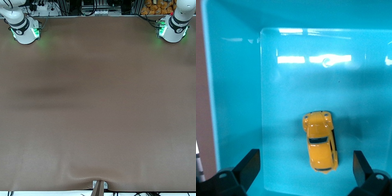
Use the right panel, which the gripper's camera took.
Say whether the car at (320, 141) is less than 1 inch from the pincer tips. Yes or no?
No.
